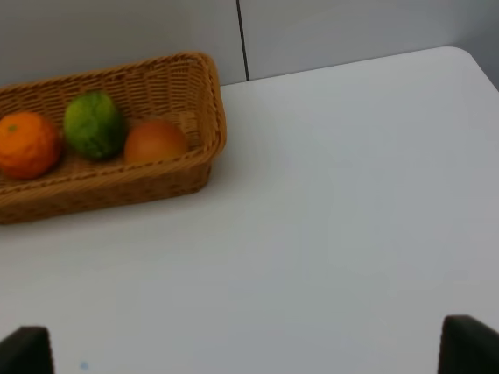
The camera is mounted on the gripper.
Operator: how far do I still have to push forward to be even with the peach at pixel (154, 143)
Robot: 418 mm
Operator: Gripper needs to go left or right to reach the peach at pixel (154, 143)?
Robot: Left
